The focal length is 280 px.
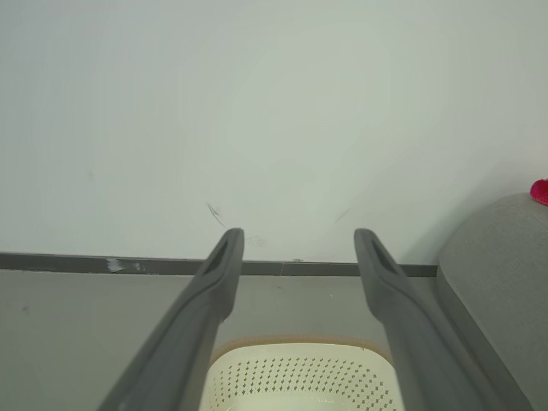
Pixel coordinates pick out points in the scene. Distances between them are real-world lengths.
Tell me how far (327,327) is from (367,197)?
28.0cm

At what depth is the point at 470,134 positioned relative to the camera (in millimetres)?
472

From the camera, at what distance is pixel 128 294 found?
0.587 meters

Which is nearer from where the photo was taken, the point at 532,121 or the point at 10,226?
the point at 532,121

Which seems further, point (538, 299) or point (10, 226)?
point (10, 226)

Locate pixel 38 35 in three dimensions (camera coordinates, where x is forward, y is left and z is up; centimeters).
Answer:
(35.5, 28.8, 20.9)

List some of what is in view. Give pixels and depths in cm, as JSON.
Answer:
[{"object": "wall", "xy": [282, 115], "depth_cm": 43.6}, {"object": "basket", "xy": [305, 370], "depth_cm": 43.3}]

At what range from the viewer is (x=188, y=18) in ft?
1.155

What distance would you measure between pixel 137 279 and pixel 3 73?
1.339ft

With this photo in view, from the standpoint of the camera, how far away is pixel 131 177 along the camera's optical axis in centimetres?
49.1

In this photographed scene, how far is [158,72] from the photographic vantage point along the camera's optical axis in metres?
0.390

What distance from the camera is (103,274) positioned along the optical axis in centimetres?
61.5

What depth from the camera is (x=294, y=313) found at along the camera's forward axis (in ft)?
1.964

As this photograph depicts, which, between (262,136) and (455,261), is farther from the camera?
(455,261)

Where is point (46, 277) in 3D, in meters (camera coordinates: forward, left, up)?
(0.591, 0.444, -0.141)

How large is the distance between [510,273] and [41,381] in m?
0.770

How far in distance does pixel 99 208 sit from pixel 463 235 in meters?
0.704

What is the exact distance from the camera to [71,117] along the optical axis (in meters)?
0.423
